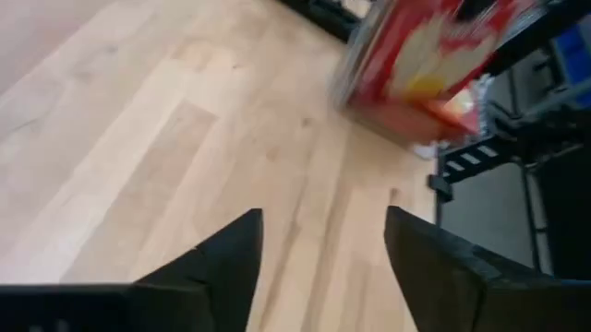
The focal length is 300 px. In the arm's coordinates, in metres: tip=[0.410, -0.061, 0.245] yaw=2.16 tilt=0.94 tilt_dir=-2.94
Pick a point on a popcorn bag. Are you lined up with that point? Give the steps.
Popcorn bag: at (391, 77)
Going straight down, the gripper lands at: (198, 290)
Offset right in the image ≈ 0.181 m
Offset up in the image ≈ 0.255 m
Image right, in the arm's axes = (cos(yaw), sin(yaw)) = (cos(2.16), sin(2.16)) = (-0.556, 0.831)
Image up, in the arm's axes = (-sin(yaw), cos(yaw)) = (-0.831, -0.556)
Move = offset right × image right + offset up × image up = 0.181 × (-0.556, 0.831) + 0.255 × (-0.831, -0.556) = (-0.313, 0.009) m
New position = tip + move = (0.410, -0.061) + (-0.313, 0.009) = (0.097, -0.052) m
Length of the move = √((-0.313)² + 0.009²) = 0.313 m
Lined up (within 0.02 m)? 0.313 ≥ 0.02, so no
